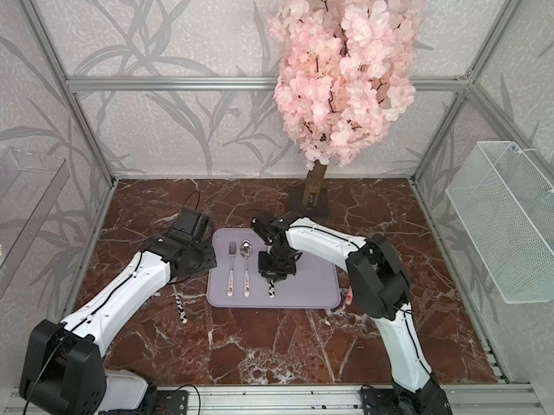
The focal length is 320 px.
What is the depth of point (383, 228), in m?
1.08
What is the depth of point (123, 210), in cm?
114.1
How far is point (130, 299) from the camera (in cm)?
49.5
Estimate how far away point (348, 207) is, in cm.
114.6
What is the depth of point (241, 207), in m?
1.15
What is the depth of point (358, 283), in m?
0.56
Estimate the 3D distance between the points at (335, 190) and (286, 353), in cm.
61.2
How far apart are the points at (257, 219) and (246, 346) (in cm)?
33.3
